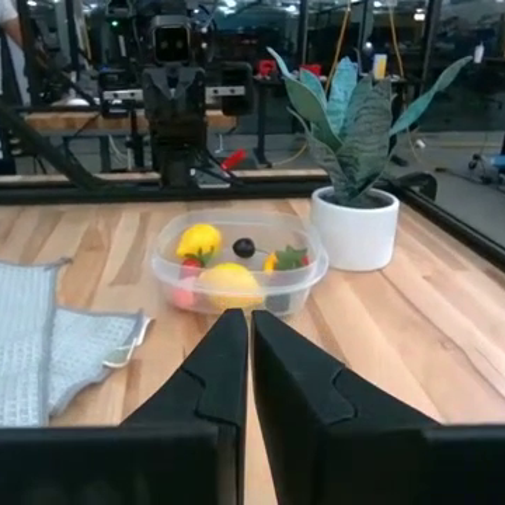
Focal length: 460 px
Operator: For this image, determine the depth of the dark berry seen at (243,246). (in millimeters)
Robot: 519 millimeters.
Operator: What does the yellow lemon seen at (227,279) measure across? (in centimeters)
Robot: 4.2 centimeters.
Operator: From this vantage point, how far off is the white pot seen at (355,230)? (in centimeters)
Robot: 48.9 centimeters.
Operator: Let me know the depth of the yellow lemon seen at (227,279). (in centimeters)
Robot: 40.0 centimeters.
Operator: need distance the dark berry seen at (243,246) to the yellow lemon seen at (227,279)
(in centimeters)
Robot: 12.5 centimeters.
